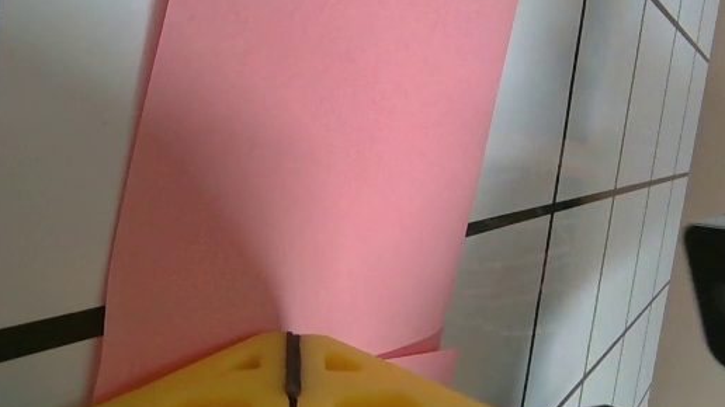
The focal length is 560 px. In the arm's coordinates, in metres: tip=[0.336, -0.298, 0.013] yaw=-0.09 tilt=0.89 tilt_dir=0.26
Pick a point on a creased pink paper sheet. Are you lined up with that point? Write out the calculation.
Creased pink paper sheet: pixel (305, 166)
Going straight down, the gripper lands at: (271, 350)
Gap right in the picture: about 0.007 m
Gap up in the picture: about 0.032 m
Picture right, in the arm's axes = (cos(yaw), sin(yaw)) = (cos(-0.09), sin(-0.09)) = (0.996, -0.090)
Picture up, in the arm's axes = (-sin(yaw), cos(yaw)) = (0.090, 0.996)
Move = gap right * picture right + gap up * picture up = 0.007 * (0.996, -0.090) + 0.032 * (0.090, 0.996) = (0.010, 0.031) m
Target = tip + move = (0.336, -0.298) + (0.010, 0.031) = (0.346, -0.267) m
Distance to move = sqrt(0.010^2 + 0.031^2) = 0.033 m
Lined up (within 0.02 m)? 0.033 >= 0.02, so no
